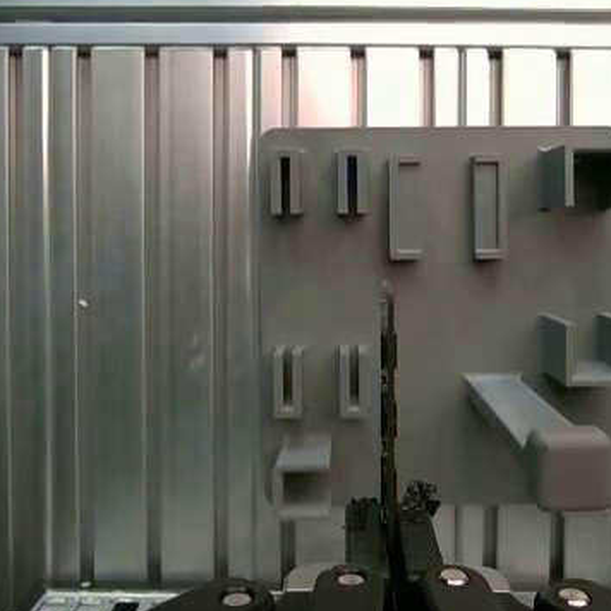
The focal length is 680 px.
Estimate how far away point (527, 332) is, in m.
0.387
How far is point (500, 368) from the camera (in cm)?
38.8
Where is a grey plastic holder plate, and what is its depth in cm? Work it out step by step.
Pixel: (495, 235)
Edge pixels: (442, 130), (450, 502)
Apparent size = √((450 − 442)² + (502 − 130)²) = 372 px
Physical size ≈ 21.4 cm
Depth = focal length × physical size / apparent size = 680 × 21.4 / 372 = 39.1 cm
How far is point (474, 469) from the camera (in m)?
0.390
